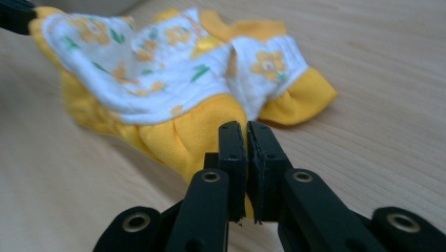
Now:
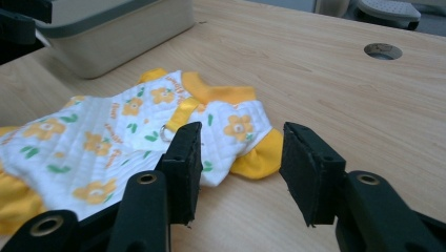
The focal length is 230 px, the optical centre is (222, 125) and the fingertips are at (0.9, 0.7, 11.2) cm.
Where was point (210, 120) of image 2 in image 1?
[234, 58]
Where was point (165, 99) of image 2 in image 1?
[181, 39]
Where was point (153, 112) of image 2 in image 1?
[168, 55]
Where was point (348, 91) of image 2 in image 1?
[387, 28]
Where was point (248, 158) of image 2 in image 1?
[280, 101]
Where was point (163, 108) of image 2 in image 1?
[179, 49]
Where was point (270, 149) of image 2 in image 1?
[307, 90]
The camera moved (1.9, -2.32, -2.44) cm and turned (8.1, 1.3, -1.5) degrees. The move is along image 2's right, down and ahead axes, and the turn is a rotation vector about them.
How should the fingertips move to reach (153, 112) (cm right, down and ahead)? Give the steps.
In image 1: (168, 55)
Lens distortion: small
Without the rotation = (168, 55) rotated by (-8.1, -1.3, 1.5) degrees = (166, 88)
Parallax in y = 88 - 112 = -24 px
Pixels from centre = 88 - 125 = -37 px
Depth = (focal length · move down - pixels from centre · move ahead) / parallax = (230 · (-2.32) - (-37) · (-2.44)) / (-24) = (-533.6 - 90.28) / (-24) = -623.88 / (-24) = 26.0 cm
Right of the camera = (x - centre x) · depth / focal length = (153 - 222) · 26.0 / 230 = -7.8 cm
Down from the camera = (y - centre y) · depth / focal length = (112 - 125) · 26.0 / 230 = -1.5 cm
From the fingertips = (right, down, depth) - fingertips = (-7.8, -1.5, 26.0) - (0.9, 0.7, 11.2) = (-8.7, -2.2, 14.8) cm
Would closing now pinch that exact spot? no
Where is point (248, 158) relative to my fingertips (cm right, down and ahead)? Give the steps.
In image 1: (280, 101)
Lens distortion: small
Without the rotation = (280, 101) rotated by (-8.1, -1.3, 1.5) degrees = (274, 135)
Parallax in x = 274 - 248 = 26 px
Pixels from centre = 274 - 222 = 52 px
Depth = (focal length · move right - pixels from centre · move ahead) / parallax = (230 · 1.9 - 52 · (-2.44)) / 26 = (437 - (-126.88)) / 26 = 563.88 / 26 = 21.7 cm
Right of the camera = (x - centre x) · depth / focal length = (248 - 222) · 21.7 / 230 = 2.5 cm
Down from the camera = (y - centre y) · depth / focal length = (158 - 125) · 21.7 / 230 = 3.1 cm
From the fingertips = (right, down, depth) - fingertips = (2.5, 3.1, 21.7) - (0.9, 0.7, 11.2) = (1.6, 2.4, 10.5) cm
Would closing now pinch that exact spot? no
